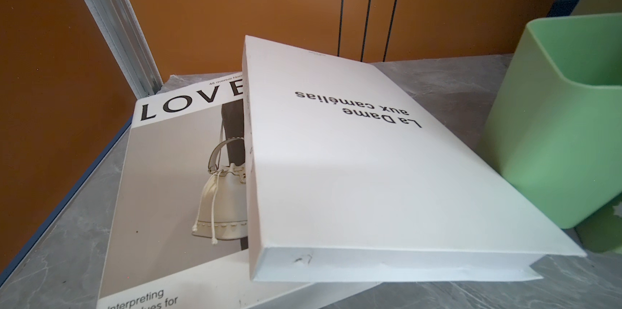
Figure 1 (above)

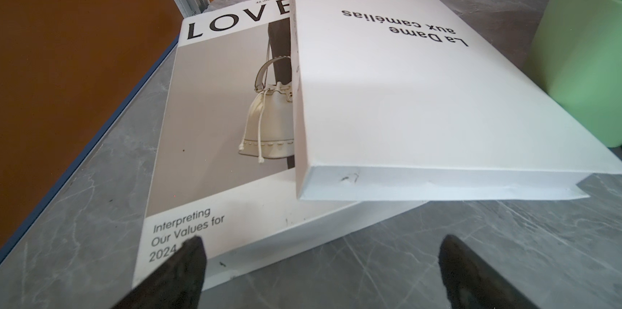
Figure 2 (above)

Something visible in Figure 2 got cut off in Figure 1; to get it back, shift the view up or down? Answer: Down.
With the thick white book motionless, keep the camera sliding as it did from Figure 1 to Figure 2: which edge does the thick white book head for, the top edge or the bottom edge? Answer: The top edge.
